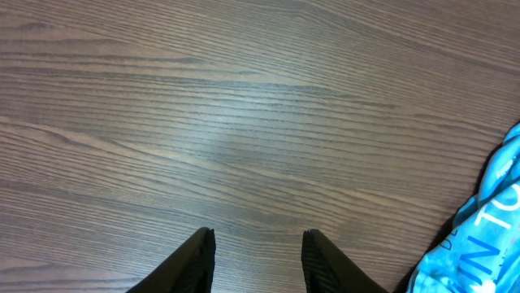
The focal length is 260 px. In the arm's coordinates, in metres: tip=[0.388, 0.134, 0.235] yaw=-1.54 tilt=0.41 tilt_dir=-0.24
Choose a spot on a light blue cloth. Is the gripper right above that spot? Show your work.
Light blue cloth: pixel (472, 264)
Spot straight below the gripper: (237, 165)
Offset right in the image ≈ 0.282 m
Offset up in the image ≈ -0.117 m
Image right, in the arm's axes = (cos(yaw), sin(yaw)) = (cos(-1.54), sin(-1.54)) = (0.031, -1.000)
Image up, in the arm's axes = (-sin(yaw), cos(yaw)) = (1.000, 0.031)
Move = offset right × image right + offset up × image up = 0.282 × (0.031, -1.000) + (-0.117) × (1.000, 0.031) = (-0.108, -0.286) m
Target = tip + move = (0.388, 0.134) + (-0.108, -0.286) = (0.280, -0.152) m
Distance to move = √((-0.108)² + (-0.286)²) = 0.306 m
Lined up (within 0.02 m)? 0.306 ≥ 0.02, so no
